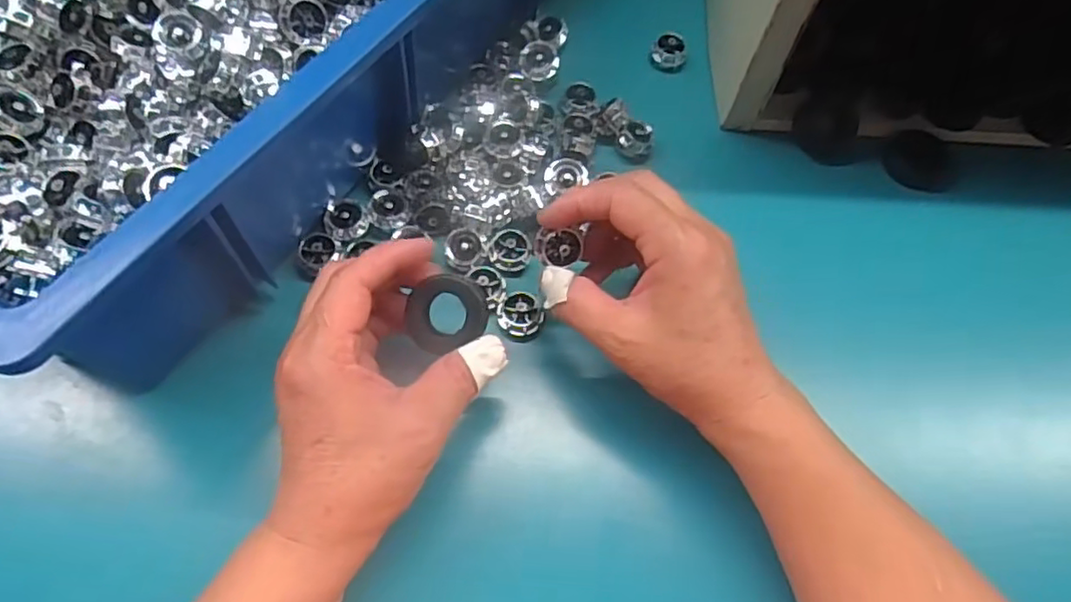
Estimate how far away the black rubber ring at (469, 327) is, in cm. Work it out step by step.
Edge pixels: (404, 314), (489, 314)
True size: about 4.0 cm
Apparent size = 489 - 404 = 85 px
Focal length: about 670 px
Depth = focal length * true size / apparent size = 670 * 4.0 / 85 = 31.5 cm
